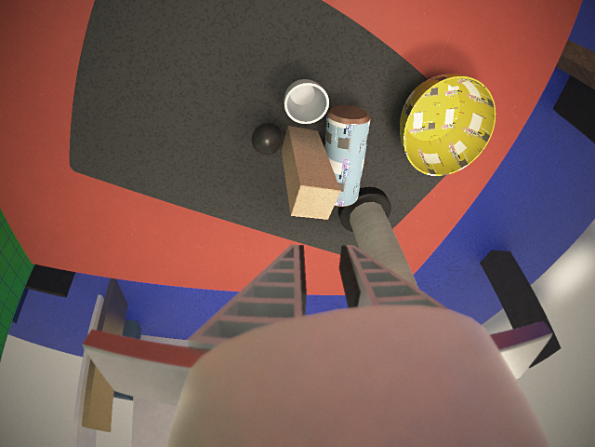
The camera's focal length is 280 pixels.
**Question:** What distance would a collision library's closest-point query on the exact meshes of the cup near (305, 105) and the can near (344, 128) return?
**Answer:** Approx. 0.9 cm

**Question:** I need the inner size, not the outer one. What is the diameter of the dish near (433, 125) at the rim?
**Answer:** Approx. 14.4 cm

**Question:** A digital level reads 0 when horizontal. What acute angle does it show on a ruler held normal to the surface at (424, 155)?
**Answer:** Approx. 28 deg

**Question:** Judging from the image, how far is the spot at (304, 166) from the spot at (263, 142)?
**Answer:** Approx. 6.9 cm

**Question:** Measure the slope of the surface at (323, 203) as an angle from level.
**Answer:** Approx. 0 deg

